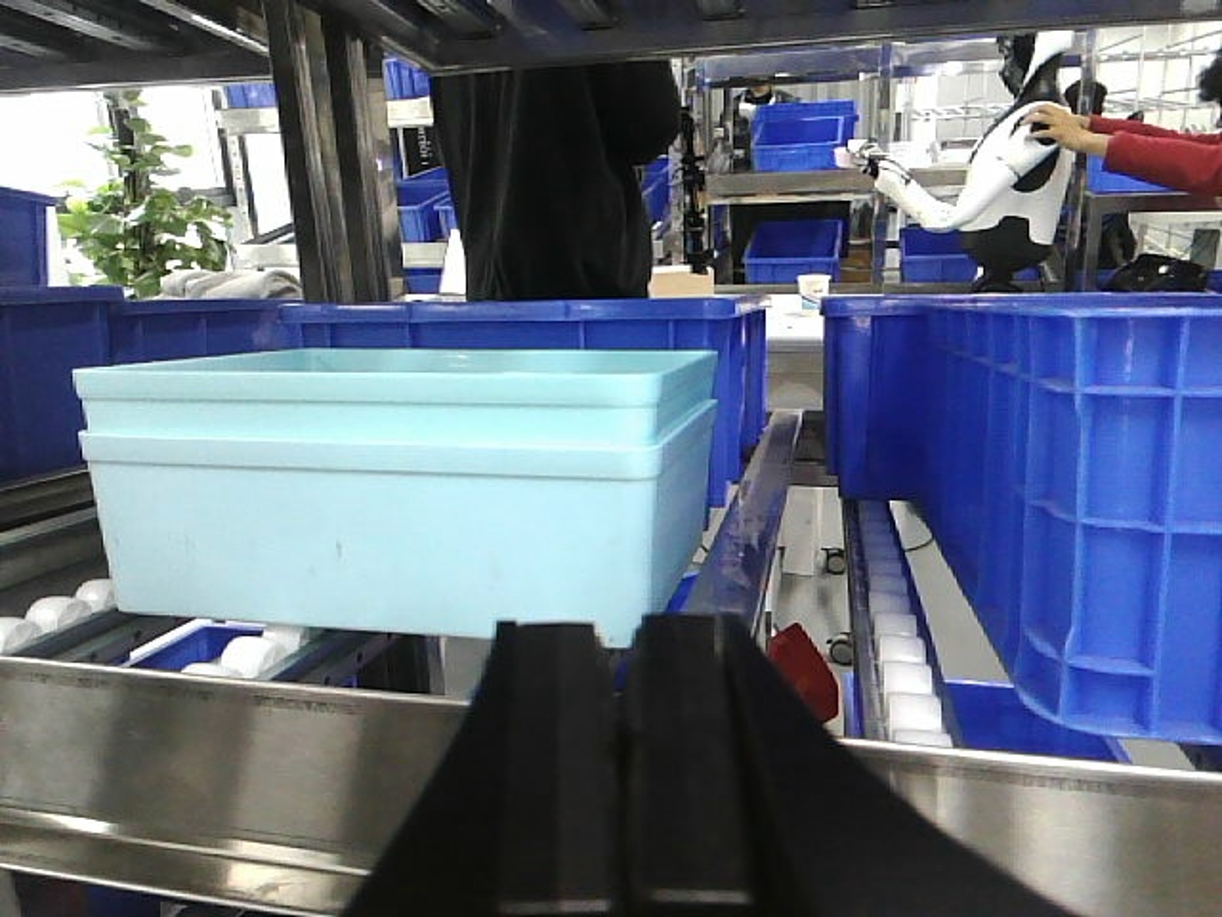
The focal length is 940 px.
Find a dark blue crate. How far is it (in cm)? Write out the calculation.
Location: (52, 325)
Edge pixels: (62, 289), (62, 467)
Size in pixels = 467 - 289 = 178 px
Physical size ≈ 16.4 cm
Depth = focal length × physical size / size in pixels = 940 × 16.4 / 178 = 86.6 cm
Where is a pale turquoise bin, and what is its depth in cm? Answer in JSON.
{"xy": [287, 491], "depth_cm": 45.5}
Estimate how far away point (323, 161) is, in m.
0.960
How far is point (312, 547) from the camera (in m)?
0.459
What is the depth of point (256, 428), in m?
0.456
